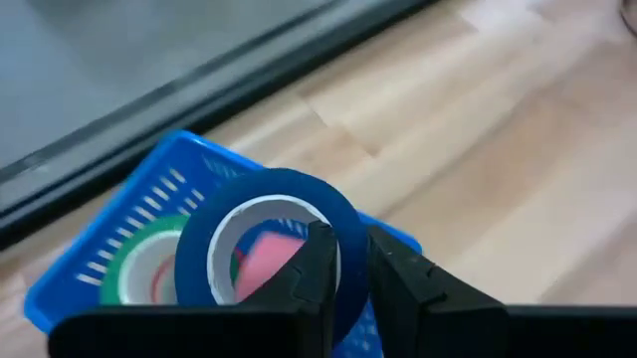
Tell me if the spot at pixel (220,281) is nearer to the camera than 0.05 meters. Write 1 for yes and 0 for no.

0

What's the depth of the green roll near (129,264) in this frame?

roughly 0.161 meters

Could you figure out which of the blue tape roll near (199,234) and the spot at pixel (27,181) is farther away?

the spot at pixel (27,181)

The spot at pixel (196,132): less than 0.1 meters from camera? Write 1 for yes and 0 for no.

0

